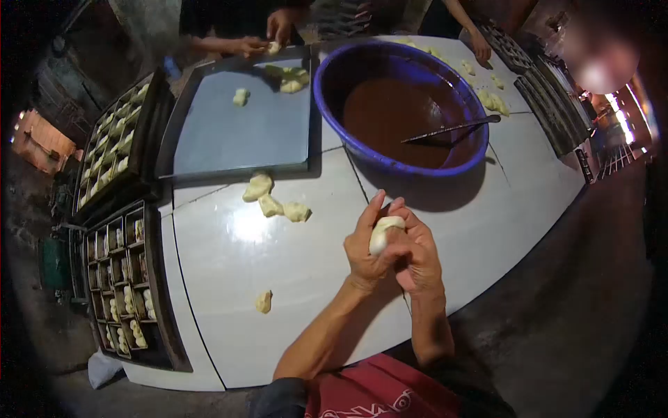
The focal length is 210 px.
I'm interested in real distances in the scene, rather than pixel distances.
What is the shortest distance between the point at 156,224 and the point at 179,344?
1.099 feet

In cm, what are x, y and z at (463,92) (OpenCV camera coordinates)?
(35.7, -32.4, 44.2)

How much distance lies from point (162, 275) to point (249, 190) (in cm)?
34.6

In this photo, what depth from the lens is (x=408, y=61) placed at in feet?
1.612

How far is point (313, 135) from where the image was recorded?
50.0cm

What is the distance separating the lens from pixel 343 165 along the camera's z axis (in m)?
0.507

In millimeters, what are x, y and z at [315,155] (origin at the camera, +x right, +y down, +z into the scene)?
(-45, -132, 505)

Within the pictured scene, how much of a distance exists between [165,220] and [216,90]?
0.454 m

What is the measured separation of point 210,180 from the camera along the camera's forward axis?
0.486 m

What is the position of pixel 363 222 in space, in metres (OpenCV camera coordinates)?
(0.036, 0.015, 0.258)

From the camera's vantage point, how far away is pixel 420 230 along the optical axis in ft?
0.890

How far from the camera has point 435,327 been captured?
0.943ft

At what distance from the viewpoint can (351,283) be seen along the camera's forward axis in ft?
1.013

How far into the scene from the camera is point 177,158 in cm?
49.1

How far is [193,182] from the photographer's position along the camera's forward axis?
18.89 inches
